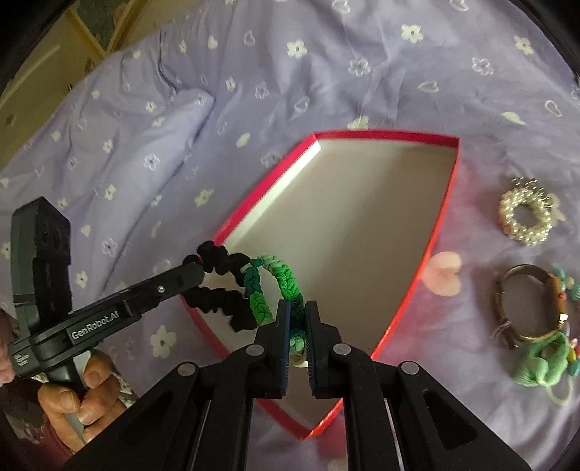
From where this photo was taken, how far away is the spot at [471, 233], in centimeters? 13.9
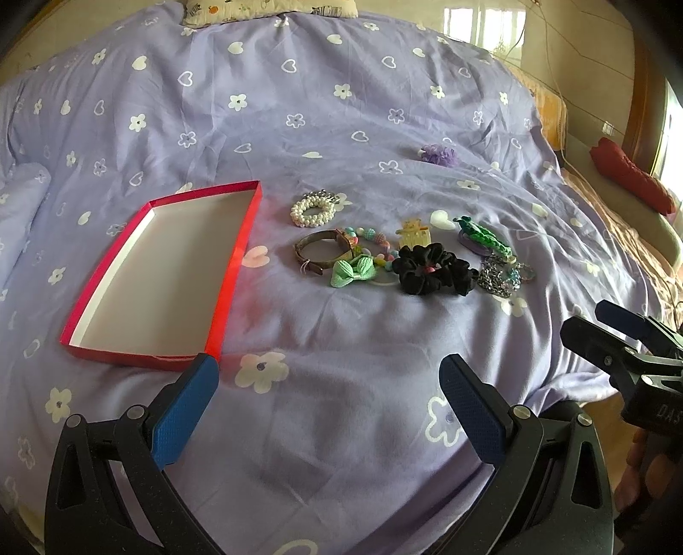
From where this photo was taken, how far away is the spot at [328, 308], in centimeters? 22.7
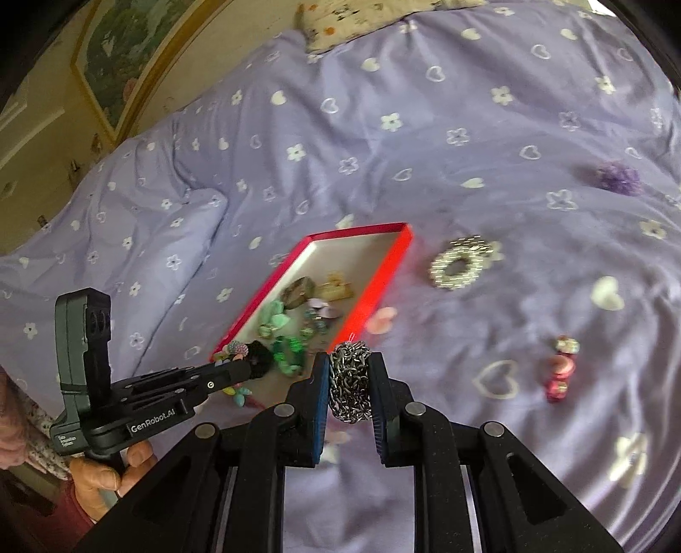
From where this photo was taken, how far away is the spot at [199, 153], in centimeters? 67.2
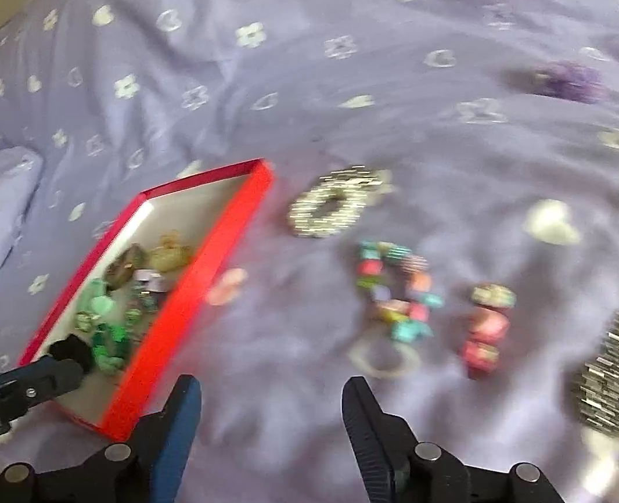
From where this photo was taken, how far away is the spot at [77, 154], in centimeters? 60.1
